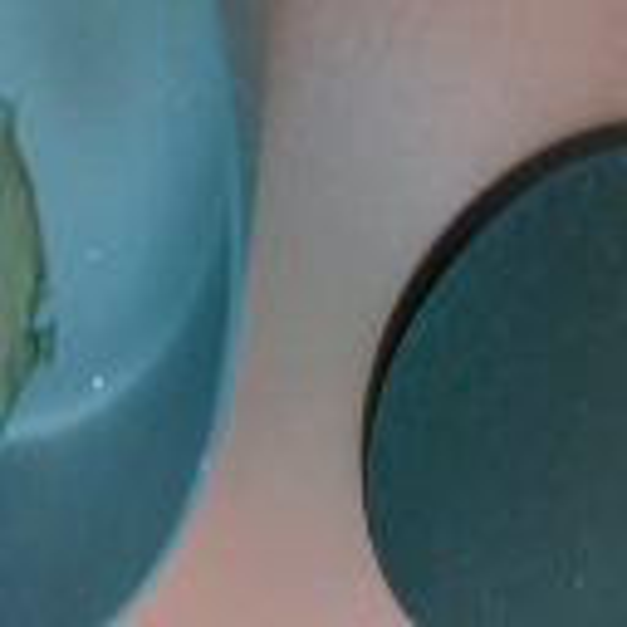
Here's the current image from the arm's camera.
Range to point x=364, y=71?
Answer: around 0.132 m
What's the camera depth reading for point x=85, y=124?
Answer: around 0.136 m
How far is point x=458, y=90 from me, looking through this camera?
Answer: around 0.133 m
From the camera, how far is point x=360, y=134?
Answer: around 0.136 m
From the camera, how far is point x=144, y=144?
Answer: around 0.138 m
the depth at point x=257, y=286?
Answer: around 0.151 m
